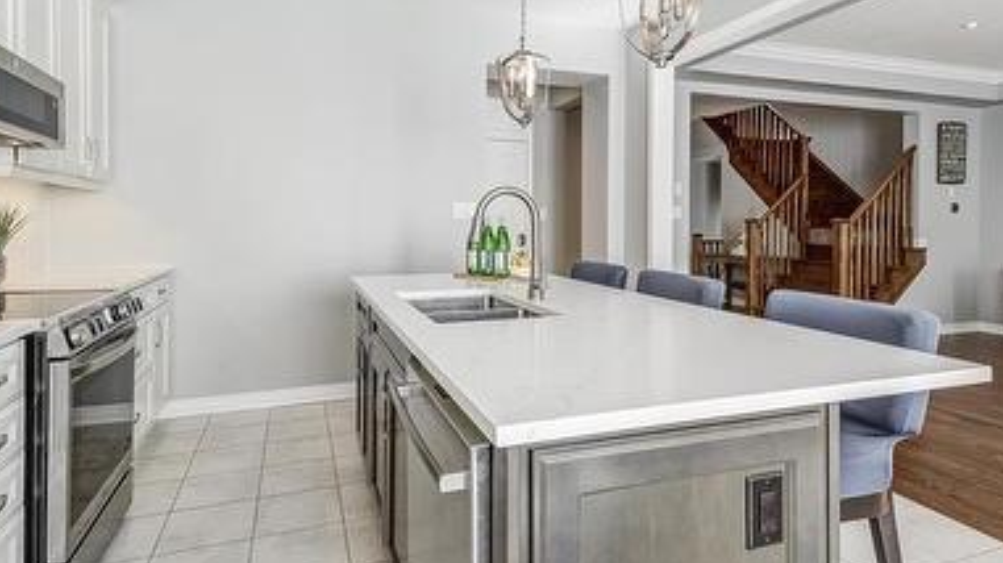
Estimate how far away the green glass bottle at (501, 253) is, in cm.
281.1
